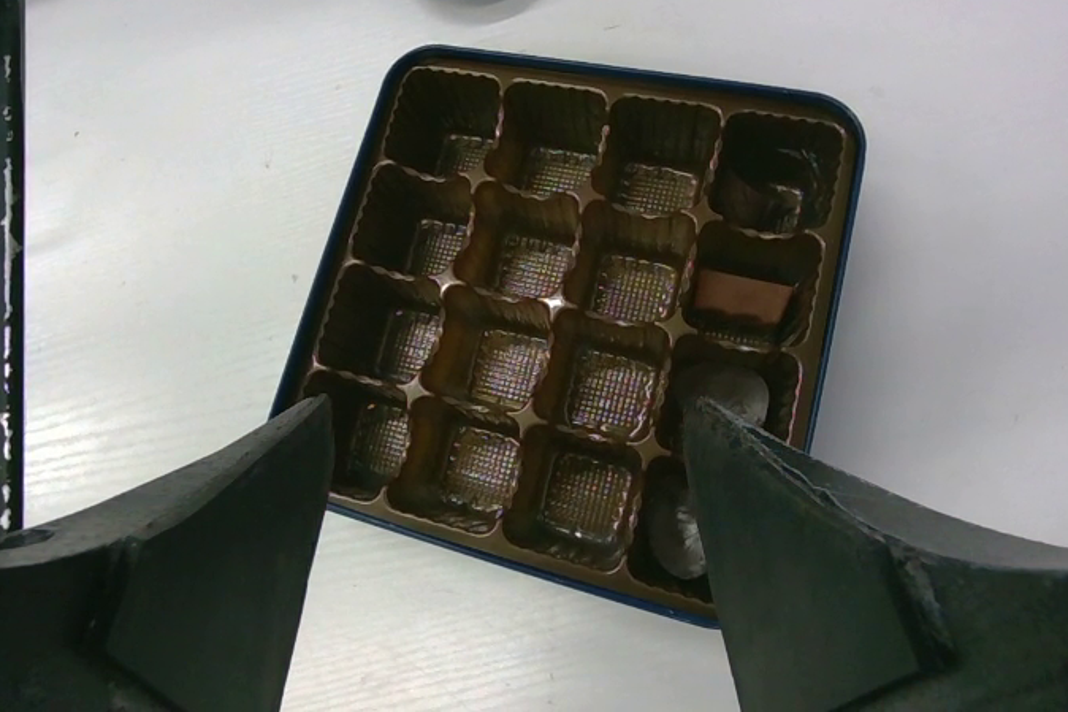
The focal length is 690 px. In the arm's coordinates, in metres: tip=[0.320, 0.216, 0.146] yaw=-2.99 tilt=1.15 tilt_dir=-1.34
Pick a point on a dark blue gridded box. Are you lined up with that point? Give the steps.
Dark blue gridded box: at (593, 221)
Spot straight below the gripper: (560, 456)
Error right in the image ≈ 0.016 m
Error up in the image ≈ 0.088 m
Image right, in the arm's axes = (cos(yaw), sin(yaw)) = (cos(-2.99), sin(-2.99)) = (-0.989, -0.151)
Image up, in the arm's axes = (-sin(yaw), cos(yaw)) = (0.151, -0.989)
Move = error right · image right + error up · image up = 0.016 · (-0.989, -0.151) + 0.088 · (0.151, -0.989) = (-0.003, -0.089) m
New position = tip + move = (0.320, 0.216) + (-0.003, -0.089) = (0.317, 0.127) m
Distance to move = √((-0.003)² + (-0.089)²) = 0.089 m
Lined up (within 0.02 m)? 0.089 ≥ 0.02, so no
